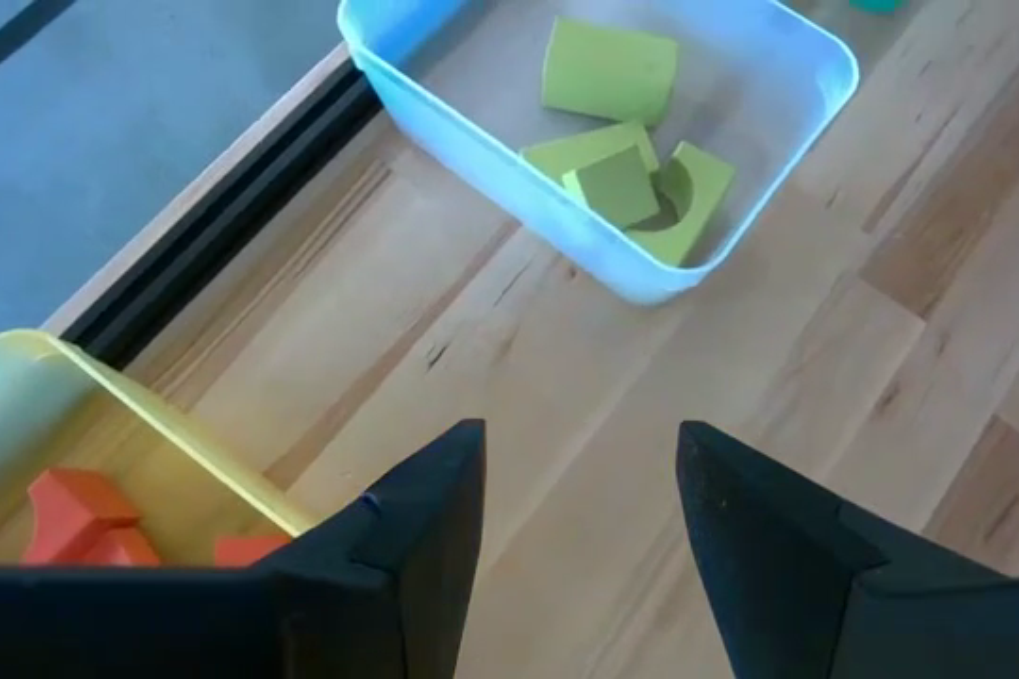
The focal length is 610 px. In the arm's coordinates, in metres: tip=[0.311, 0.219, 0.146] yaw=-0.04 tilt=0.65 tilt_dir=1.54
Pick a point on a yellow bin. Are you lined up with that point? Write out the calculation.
Yellow bin: at (42, 385)
Spot straight below the gripper: (565, 501)
Gap right in the picture ≈ -0.207 m
Gap up in the picture ≈ 0.042 m
Picture right, in the arm's axes = (cos(yaw), sin(yaw)) = (cos(-0.04), sin(-0.04)) = (0.999, -0.040)
Picture up, in the arm's axes = (-sin(yaw), cos(yaw)) = (0.040, 0.999)
Move = gap right · picture right + gap up · picture up = -0.207 · (0.999, -0.040) + 0.042 · (0.040, 0.999) = (-0.205, 0.050) m
New position = tip + move = (0.311, 0.219) + (-0.205, 0.050) = (0.106, 0.269) m
Distance to move = √((-0.205)² + 0.050²) = 0.211 m
Lined up (within 0.02 m)? 0.211 ≥ 0.02, so no
